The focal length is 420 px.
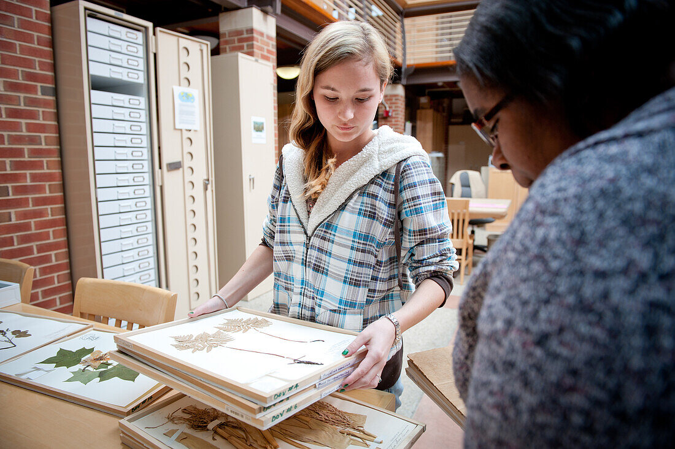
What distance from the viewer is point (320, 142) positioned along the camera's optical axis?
1.29 m

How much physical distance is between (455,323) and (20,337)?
11.0 feet

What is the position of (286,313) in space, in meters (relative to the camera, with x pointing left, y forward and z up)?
(0.15, 1.24, -0.26)

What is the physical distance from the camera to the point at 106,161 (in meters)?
2.74

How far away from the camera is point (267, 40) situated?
172 inches

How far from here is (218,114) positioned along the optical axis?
4.01 metres

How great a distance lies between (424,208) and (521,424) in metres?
0.77

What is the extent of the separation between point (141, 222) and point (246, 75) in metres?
1.75

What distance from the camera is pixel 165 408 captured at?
0.87m

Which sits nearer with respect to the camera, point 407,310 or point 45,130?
point 407,310

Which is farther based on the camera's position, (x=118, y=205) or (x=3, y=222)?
(x=118, y=205)

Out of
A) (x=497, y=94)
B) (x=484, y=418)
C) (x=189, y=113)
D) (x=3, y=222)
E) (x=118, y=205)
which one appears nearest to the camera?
(x=484, y=418)

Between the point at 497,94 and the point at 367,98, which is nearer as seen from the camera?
the point at 497,94

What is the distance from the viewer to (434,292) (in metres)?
1.03

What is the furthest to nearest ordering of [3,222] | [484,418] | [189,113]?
1. [189,113]
2. [3,222]
3. [484,418]

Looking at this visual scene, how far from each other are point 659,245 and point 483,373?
0.16 meters

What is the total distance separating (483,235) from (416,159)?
7718 millimetres

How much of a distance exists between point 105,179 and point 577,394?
118 inches

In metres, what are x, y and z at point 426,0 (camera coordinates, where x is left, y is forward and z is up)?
(-1.78, 8.29, 4.46)

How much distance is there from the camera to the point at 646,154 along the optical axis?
30 cm

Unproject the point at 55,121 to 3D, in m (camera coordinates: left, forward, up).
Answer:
(1.77, 2.62, 0.65)

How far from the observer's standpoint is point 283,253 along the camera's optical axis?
123cm

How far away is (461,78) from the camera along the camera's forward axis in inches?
21.3
